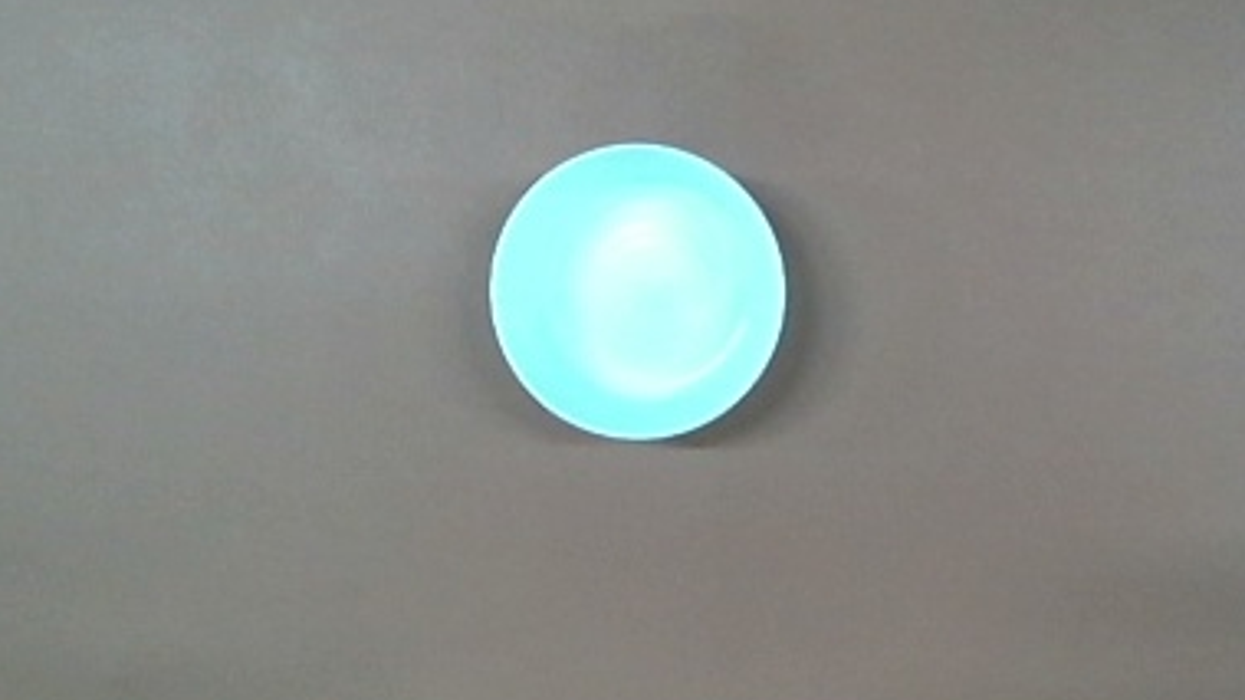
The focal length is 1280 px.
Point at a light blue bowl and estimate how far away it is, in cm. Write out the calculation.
Location: (635, 290)
Edges: (491, 292), (783, 292)
Size in the image = 783 - 491 = 292 px
Actual size ≈ 12.0 cm
Depth = focal length * actual size / size in the image = 1280 * 12.0 / 292 = 52.6 cm
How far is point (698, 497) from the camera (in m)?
0.563
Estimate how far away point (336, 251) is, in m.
0.559
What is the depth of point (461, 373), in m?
0.561
